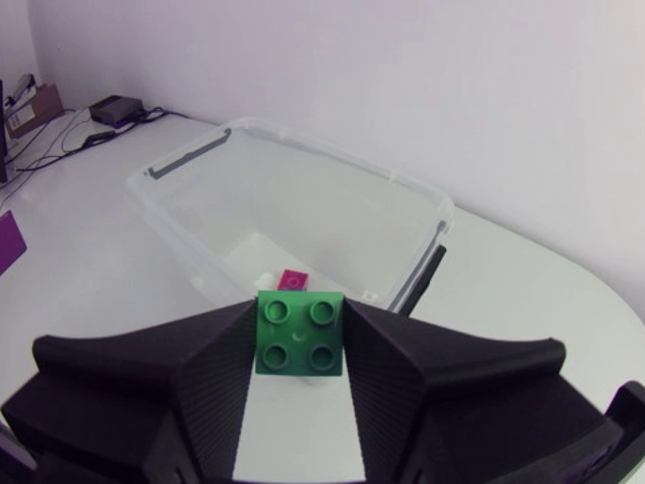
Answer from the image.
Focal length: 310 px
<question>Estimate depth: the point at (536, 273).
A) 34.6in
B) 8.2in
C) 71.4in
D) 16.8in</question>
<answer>D) 16.8in</answer>
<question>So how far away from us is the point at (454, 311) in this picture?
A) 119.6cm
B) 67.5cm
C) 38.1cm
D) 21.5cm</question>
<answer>C) 38.1cm</answer>
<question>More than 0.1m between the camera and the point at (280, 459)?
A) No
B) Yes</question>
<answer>B) Yes</answer>
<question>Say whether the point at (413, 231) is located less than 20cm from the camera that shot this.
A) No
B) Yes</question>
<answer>A) No</answer>
